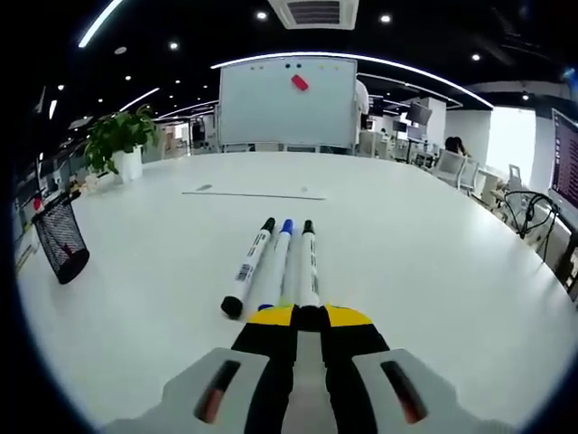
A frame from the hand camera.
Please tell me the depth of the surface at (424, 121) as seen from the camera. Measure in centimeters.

264.9

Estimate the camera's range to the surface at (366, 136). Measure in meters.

2.197

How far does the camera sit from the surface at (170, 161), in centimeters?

86.3

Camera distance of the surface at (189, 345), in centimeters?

8.9

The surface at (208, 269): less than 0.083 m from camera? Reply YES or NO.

NO

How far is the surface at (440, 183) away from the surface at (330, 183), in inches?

17.3

